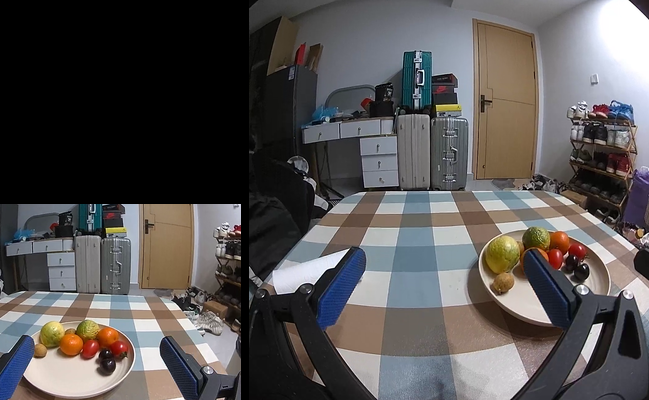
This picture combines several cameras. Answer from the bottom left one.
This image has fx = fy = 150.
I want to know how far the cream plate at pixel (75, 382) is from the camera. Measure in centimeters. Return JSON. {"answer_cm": 20.1}
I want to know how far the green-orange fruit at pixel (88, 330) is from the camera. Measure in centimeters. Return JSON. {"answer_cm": 27.5}
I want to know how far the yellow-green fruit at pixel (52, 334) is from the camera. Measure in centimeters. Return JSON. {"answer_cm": 25.5}
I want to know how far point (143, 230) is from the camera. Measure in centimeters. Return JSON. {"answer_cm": 210.1}
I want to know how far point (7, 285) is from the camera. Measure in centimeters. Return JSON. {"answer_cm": 175.1}
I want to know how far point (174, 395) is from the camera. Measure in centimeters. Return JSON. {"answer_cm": 18.8}
